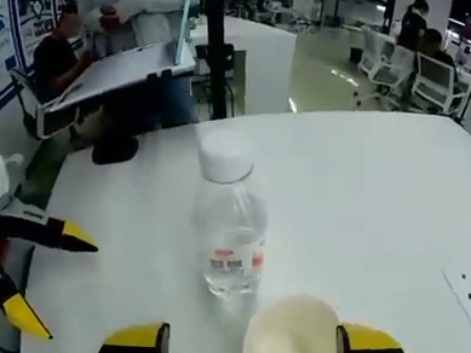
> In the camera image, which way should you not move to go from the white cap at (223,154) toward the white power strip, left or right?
left
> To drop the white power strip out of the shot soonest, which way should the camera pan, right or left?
left
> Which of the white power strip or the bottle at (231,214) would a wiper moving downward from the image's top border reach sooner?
the bottle
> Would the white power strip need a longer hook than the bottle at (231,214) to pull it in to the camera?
yes
